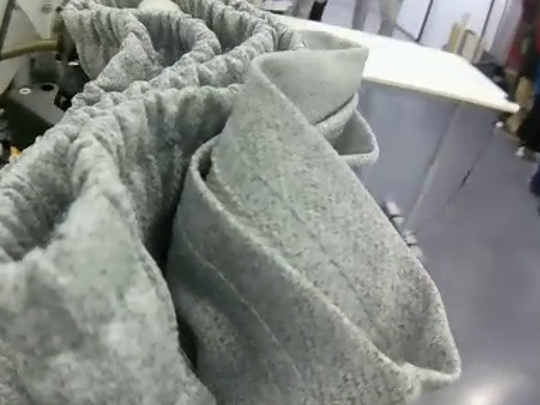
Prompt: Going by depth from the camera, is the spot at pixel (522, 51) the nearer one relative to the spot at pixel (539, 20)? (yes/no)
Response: No

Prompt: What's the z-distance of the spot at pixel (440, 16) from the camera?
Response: Depth: 5.13 m.

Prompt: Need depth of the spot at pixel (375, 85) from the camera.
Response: Depth: 1.69 m.

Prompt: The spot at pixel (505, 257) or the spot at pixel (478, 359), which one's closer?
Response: Closer: the spot at pixel (478, 359)

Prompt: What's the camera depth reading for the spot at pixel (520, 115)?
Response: I'd estimate 3.83 m.

